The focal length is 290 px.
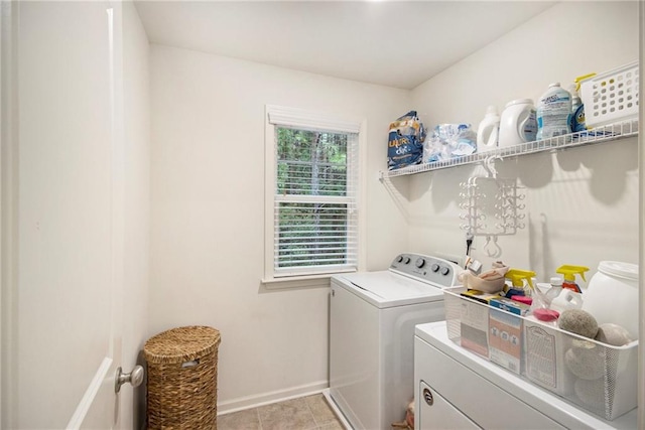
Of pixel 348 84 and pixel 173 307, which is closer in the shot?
pixel 173 307

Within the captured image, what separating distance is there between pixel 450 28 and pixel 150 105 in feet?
6.30

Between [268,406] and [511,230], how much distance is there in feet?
6.70

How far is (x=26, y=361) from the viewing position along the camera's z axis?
43cm

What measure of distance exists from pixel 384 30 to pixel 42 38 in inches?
68.3

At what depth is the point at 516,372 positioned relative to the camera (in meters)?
0.92

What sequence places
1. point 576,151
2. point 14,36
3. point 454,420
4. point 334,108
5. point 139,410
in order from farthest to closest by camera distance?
point 334,108 → point 139,410 → point 576,151 → point 454,420 → point 14,36

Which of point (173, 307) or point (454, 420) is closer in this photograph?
point (454, 420)

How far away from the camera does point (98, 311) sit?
28.6 inches

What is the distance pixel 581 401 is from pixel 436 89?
2.16 meters

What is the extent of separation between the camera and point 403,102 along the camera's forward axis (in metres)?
2.60

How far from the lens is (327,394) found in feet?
7.43

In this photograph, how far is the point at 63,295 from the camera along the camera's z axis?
55 centimetres

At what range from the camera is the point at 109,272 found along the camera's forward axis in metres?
0.83

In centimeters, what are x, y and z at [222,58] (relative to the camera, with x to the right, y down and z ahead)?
(-70, -110, 206)

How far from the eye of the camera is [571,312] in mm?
803

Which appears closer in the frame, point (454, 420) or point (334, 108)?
point (454, 420)

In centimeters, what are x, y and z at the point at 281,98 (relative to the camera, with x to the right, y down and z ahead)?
(-31, -88, 220)

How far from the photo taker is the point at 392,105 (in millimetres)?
2555

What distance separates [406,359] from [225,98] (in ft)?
6.70

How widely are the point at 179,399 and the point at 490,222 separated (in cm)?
208

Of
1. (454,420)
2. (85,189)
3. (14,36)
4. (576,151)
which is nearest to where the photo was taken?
(14,36)

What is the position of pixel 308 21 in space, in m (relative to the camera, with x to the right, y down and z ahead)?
(-0.08, -1.11, 1.67)
